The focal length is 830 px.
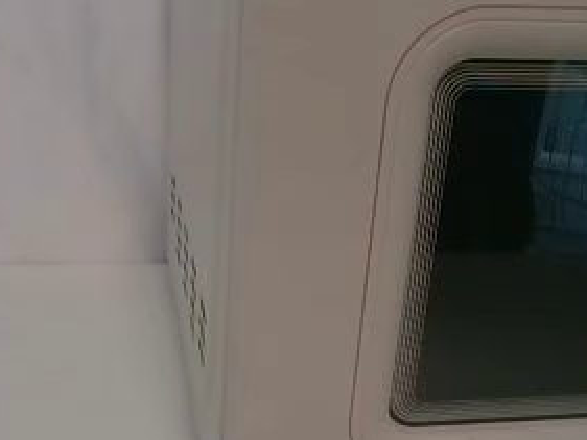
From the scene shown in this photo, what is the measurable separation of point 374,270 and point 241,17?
85 mm

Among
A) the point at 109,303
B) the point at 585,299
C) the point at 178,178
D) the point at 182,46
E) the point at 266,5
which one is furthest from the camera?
the point at 109,303

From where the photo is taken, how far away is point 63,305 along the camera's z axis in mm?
502

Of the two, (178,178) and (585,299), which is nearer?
(585,299)

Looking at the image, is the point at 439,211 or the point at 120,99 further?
the point at 120,99

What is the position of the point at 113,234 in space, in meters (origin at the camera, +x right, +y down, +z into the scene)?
(-0.123, 0.010, 0.558)

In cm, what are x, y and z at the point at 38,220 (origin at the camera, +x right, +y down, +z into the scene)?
(-17.1, 0.0, 54.4)

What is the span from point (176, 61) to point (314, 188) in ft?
0.773

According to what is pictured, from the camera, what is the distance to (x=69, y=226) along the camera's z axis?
55.0cm

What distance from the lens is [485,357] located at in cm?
28.0

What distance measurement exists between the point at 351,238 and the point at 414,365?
5.5 centimetres

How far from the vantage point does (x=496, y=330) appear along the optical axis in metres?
0.277

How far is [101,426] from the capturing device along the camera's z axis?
0.394 metres

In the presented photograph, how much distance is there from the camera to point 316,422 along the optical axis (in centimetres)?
27.0

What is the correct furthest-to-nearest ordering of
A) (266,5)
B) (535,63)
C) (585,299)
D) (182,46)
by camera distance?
(182,46) → (585,299) → (535,63) → (266,5)

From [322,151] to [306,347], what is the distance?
64mm

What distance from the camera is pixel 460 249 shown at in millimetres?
262

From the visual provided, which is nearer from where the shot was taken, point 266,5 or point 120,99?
point 266,5

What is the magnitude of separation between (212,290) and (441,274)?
0.085m

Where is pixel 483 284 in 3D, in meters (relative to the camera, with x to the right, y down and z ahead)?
(0.060, 0.021, 0.269)

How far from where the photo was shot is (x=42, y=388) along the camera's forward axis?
42.0 cm

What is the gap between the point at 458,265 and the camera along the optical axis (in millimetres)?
264
